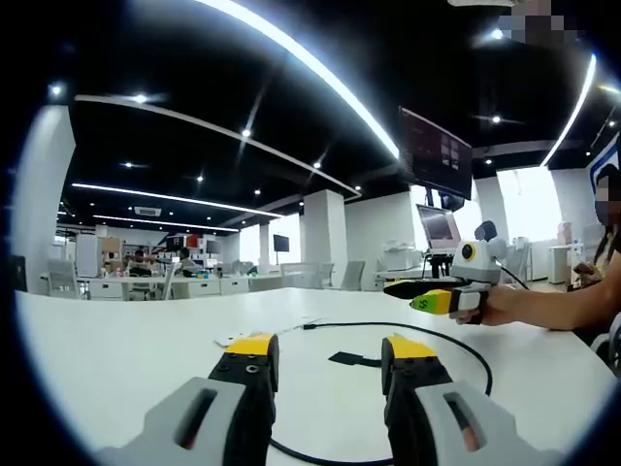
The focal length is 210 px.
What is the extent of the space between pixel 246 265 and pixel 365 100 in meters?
3.246

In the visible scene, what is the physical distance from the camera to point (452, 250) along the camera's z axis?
82.0 centimetres

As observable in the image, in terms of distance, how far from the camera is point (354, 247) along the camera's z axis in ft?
16.909

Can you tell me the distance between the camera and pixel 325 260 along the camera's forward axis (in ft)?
14.008

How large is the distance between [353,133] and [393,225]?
248.4 cm

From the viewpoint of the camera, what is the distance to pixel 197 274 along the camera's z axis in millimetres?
2085

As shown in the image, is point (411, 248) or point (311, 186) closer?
point (411, 248)

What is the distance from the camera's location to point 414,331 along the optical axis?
35.0 cm

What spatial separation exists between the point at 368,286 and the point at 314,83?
13.997 ft

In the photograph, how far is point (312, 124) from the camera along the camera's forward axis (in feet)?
8.729

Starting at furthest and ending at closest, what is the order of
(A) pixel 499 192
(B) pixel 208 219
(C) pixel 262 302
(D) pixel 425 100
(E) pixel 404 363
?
(B) pixel 208 219, (A) pixel 499 192, (D) pixel 425 100, (C) pixel 262 302, (E) pixel 404 363

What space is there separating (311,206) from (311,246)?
93.2 cm

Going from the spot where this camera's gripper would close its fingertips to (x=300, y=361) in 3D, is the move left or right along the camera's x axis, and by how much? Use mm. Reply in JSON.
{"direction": "left", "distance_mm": 38}

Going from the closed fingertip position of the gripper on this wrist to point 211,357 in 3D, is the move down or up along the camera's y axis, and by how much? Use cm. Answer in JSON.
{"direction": "down", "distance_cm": 13.7}

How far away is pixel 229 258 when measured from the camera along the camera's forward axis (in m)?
6.459

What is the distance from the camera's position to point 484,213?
3.555 metres

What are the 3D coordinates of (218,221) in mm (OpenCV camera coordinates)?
(-3647, -602, 6185)

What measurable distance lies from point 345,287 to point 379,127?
2022 millimetres

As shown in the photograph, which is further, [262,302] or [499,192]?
[499,192]

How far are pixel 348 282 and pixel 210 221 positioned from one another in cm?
569.7

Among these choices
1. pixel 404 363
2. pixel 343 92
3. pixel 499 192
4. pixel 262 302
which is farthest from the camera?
pixel 499 192

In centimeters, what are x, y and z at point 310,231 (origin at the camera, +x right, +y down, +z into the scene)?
(-36.9, -18.6, 463.1)

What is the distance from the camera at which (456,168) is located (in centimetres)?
89.8

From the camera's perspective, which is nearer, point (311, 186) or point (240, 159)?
point (240, 159)

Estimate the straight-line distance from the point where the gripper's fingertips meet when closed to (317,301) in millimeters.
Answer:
672

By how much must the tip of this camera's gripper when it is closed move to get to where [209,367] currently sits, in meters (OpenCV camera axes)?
(-0.168, 0.134, 0.092)

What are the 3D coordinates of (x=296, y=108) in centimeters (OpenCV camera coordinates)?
(-41.2, -175.0, 230.3)
